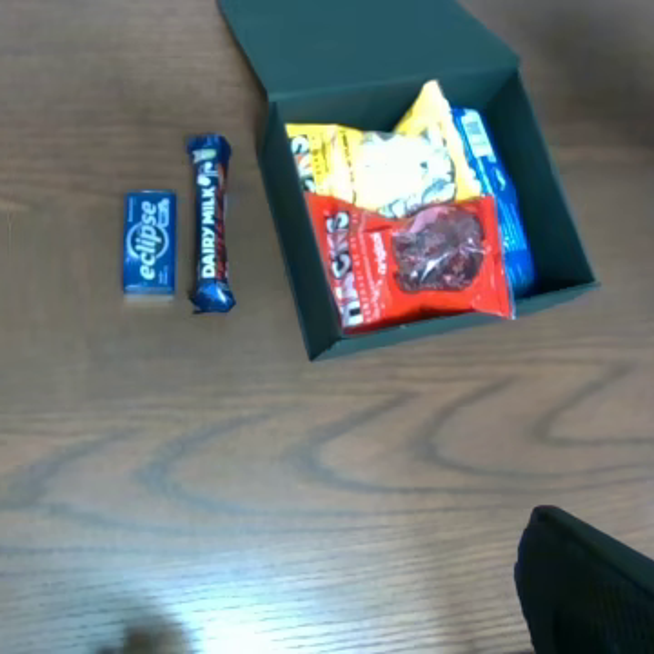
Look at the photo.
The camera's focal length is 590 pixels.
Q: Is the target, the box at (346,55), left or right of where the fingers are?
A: Right, judging by the image.
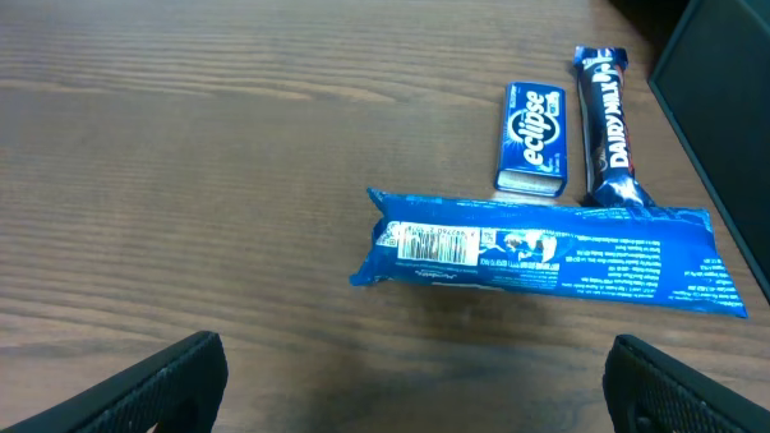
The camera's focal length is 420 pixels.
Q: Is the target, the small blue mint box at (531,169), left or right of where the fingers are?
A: Right, judging by the image.
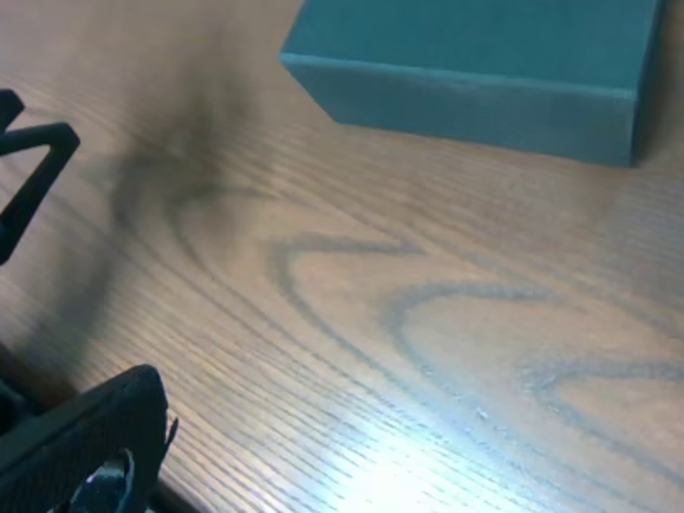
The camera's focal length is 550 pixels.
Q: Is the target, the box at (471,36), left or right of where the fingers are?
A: Right, judging by the image.
